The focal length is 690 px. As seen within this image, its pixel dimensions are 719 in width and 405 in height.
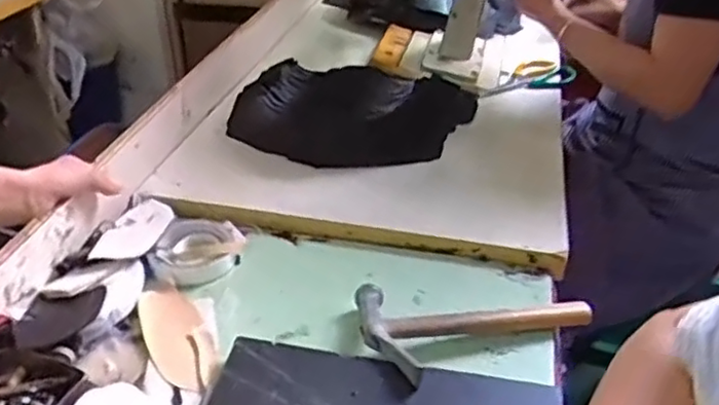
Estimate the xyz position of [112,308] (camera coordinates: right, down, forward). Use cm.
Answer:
(-24.8, 10.7, 68.8)

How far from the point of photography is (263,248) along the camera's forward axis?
0.819 meters

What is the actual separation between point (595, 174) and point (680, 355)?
0.889 metres

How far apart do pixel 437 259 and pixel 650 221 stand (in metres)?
0.543

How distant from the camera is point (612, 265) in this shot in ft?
3.892

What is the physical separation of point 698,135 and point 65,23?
1.831 m

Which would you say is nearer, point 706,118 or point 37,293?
point 37,293

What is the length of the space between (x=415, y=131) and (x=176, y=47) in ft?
5.213

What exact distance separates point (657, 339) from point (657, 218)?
820mm

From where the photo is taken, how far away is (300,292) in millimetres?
754

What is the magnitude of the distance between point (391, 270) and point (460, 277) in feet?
0.255

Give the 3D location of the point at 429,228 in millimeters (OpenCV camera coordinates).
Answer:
(102, 38, 996)

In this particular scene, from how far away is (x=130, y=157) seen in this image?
876mm

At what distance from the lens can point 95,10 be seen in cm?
212.1

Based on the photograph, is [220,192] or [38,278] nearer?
[38,278]

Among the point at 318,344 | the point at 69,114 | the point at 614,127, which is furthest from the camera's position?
the point at 69,114

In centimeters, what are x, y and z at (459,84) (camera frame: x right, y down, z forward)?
(17.1, -20.1, 117.4)

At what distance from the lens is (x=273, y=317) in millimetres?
714

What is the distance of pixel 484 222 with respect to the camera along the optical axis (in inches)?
39.48

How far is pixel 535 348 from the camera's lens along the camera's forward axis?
0.689 m

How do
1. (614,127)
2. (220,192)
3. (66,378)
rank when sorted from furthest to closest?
(614,127) > (220,192) > (66,378)

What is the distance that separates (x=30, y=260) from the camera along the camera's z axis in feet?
2.253

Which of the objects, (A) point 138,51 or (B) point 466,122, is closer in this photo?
(B) point 466,122
